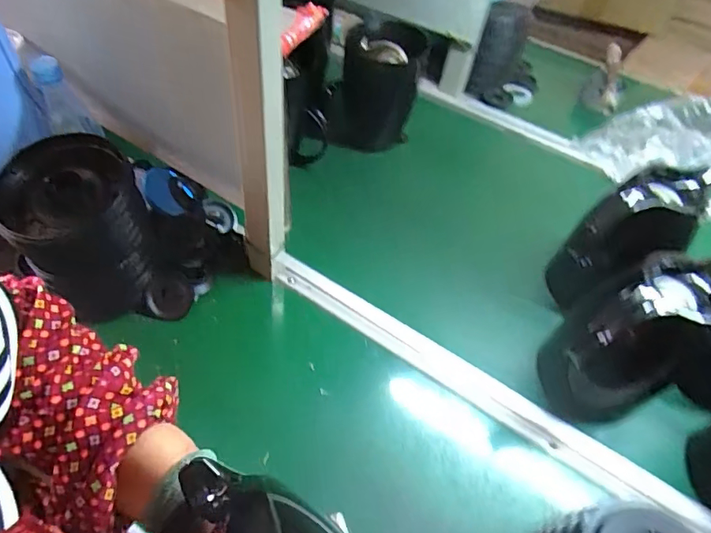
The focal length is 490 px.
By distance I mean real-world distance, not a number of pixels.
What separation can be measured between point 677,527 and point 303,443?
0.364 m

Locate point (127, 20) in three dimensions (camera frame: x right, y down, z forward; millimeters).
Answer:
(-269, -290, 561)

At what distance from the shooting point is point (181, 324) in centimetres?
61.9

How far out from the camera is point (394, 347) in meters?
0.640

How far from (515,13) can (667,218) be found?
22.63 inches

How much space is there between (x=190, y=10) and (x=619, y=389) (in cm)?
61.6

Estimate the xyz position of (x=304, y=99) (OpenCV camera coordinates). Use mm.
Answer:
(-75, -246, 719)

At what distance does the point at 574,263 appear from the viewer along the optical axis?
66.9 cm

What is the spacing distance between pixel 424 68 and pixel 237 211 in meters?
0.509

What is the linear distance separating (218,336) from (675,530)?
0.501 metres

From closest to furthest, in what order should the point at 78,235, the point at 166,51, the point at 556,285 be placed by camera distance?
the point at 78,235 < the point at 166,51 < the point at 556,285

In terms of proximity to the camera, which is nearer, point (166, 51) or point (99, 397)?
point (99, 397)

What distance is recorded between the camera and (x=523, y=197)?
3.549 feet

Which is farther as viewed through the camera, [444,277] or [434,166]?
[444,277]

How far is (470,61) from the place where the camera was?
0.959 meters

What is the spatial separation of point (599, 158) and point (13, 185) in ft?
2.963

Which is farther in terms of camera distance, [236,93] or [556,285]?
[556,285]

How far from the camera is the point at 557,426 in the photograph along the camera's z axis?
0.587 meters

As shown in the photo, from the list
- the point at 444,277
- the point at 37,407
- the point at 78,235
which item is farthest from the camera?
the point at 444,277

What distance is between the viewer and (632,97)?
1.075 metres

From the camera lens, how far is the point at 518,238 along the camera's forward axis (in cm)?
113.6

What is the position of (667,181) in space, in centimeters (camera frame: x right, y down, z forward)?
(37.4, -10.2, 61.3)

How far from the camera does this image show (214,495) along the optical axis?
306 millimetres
